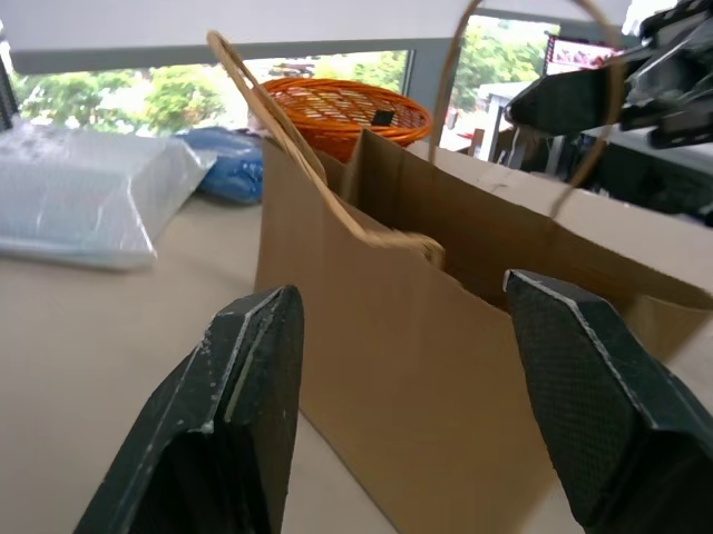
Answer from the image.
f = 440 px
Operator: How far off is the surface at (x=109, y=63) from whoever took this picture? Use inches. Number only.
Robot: 23.8
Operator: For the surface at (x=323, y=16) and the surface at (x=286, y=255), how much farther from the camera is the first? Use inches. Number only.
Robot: 23.9
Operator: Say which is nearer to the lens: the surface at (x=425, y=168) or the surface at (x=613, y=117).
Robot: surface at (x=613, y=117)
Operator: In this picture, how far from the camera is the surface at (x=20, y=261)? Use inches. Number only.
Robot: 14.4
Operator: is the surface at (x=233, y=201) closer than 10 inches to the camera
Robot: no
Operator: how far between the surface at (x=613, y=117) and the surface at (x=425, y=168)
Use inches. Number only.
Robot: 3.7
